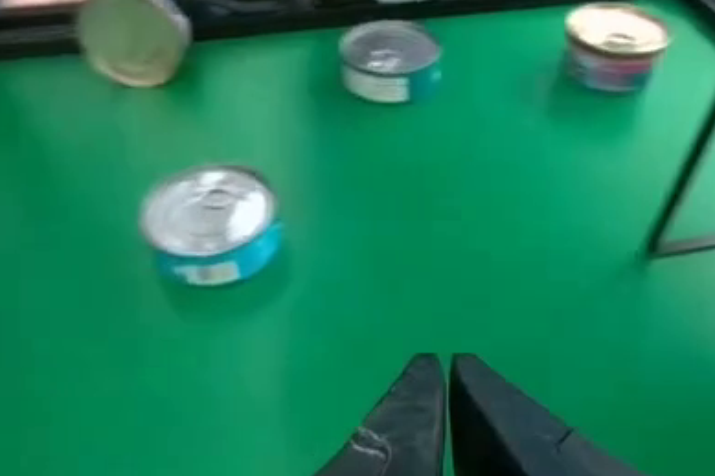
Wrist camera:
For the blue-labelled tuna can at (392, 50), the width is 8.0 centimetres.
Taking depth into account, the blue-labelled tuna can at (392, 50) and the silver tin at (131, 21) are 21.3 centimetres apart.
